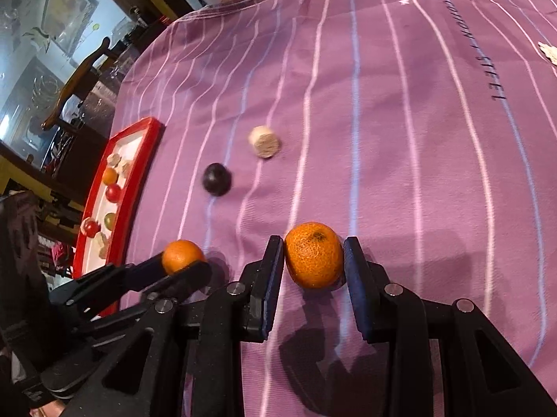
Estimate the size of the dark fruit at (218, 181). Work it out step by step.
Actual span ≈ 2.9 cm
Edges: (205, 168), (228, 191)
Span in the image = √((228 - 205)² + (191 - 168)²) = 33 px
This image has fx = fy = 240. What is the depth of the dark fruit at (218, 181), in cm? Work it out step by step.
Distance = focal length · actual span / span in the image = 240 · 2.9 / 33 = 21.1 cm
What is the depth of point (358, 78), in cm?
20.6
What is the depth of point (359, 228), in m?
0.150
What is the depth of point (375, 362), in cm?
10.7
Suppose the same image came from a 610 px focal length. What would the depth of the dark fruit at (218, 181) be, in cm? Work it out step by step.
Distance = focal length · actual span / span in the image = 610 · 2.9 / 33 = 53.6 cm
